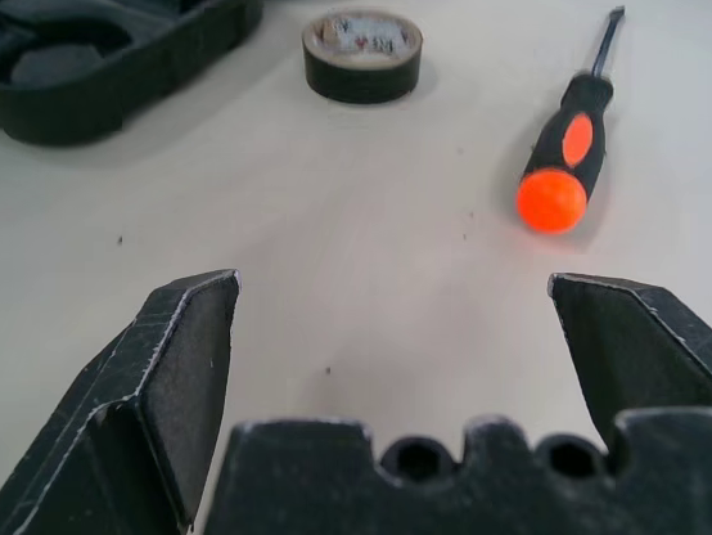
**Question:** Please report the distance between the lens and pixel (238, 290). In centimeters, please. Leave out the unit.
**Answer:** 11.3

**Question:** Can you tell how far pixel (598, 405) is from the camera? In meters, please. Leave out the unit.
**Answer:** 0.088

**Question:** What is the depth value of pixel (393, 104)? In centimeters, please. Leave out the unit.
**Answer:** 24.4

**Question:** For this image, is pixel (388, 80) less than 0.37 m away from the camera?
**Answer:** yes

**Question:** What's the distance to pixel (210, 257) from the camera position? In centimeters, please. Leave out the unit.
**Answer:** 17.9

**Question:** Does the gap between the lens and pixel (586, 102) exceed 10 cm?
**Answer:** yes

